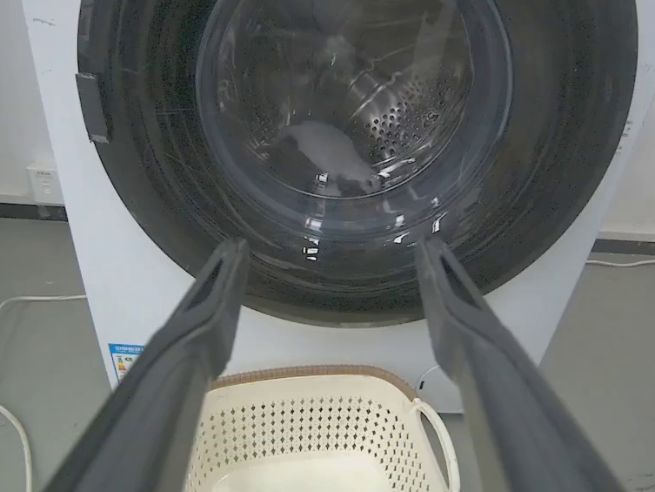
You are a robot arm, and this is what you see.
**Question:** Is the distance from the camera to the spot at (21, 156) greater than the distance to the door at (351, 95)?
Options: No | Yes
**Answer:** Yes

